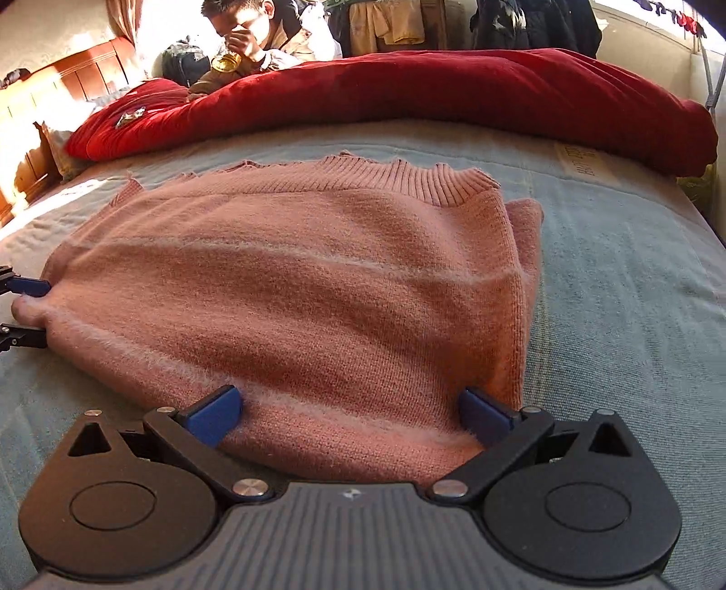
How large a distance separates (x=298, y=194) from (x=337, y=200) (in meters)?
0.036

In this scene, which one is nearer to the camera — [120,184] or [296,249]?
[296,249]

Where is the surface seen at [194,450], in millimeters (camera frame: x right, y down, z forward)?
(-35, 31, 66)

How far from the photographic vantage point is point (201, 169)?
1.450 feet

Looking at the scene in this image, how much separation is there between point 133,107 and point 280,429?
3.809ft

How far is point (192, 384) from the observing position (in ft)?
0.450

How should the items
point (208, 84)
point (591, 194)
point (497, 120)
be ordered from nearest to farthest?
point (591, 194) < point (497, 120) < point (208, 84)

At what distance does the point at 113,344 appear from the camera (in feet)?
0.525

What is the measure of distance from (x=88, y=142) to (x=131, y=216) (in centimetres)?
91.1

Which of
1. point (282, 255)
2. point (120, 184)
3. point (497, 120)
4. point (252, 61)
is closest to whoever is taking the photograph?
point (282, 255)

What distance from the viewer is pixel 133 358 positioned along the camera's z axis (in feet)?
0.494

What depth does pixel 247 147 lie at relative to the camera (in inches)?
18.90

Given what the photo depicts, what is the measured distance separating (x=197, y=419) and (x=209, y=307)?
0.091 meters

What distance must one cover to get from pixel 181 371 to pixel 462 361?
5.05 inches

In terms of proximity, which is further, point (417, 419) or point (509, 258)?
point (509, 258)

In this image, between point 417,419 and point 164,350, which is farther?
point 164,350

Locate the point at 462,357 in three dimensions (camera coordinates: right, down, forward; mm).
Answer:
(48, 20, 141)

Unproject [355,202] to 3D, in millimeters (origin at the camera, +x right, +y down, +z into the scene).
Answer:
(3, -72, 214)

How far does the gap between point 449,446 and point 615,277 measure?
7.30 inches

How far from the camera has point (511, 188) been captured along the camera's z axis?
0.922ft

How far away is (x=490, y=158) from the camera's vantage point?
333 millimetres

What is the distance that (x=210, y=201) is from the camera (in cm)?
25.7

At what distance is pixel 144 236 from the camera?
231mm
